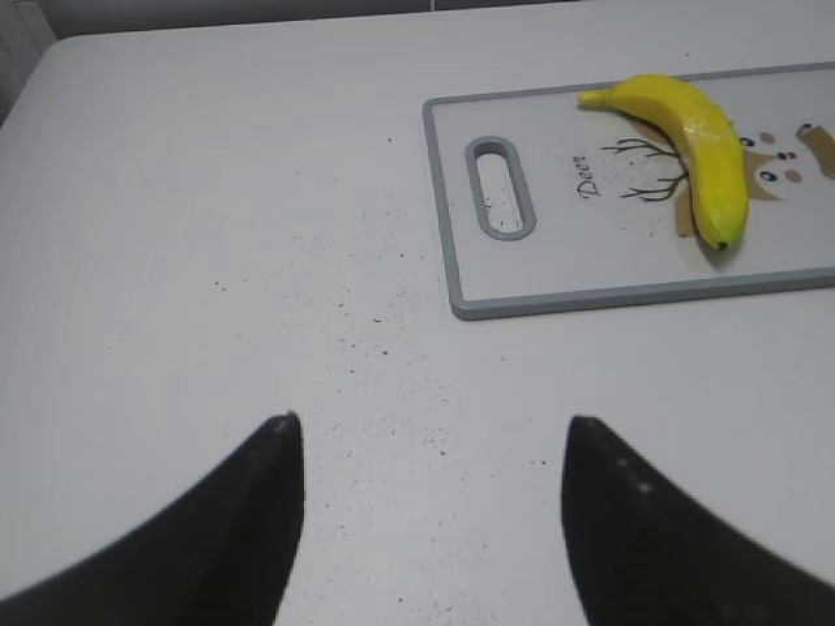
Prompt: From the wrist cam's point of view, where is the banana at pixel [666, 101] relative to the gripper's aim, horizontally and vertically? (in inches)
Response: Right 6.9in / up 1.5in

Prompt: What is the projected distance from the fingertips to the banana along the approach direction? (in inches)
Response: 15.6in

